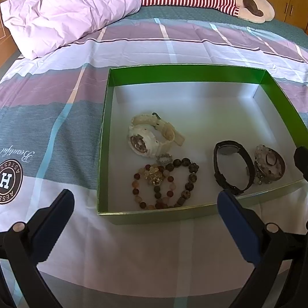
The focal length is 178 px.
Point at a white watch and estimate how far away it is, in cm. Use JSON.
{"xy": [149, 137], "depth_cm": 21.6}
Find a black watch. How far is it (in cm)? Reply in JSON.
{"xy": [232, 167], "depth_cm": 22.7}
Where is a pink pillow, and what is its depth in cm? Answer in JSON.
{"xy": [67, 6], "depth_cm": 40.4}
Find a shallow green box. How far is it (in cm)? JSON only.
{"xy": [103, 141], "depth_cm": 18.3}
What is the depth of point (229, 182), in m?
0.214
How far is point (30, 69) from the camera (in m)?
0.403
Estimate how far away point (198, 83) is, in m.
0.275
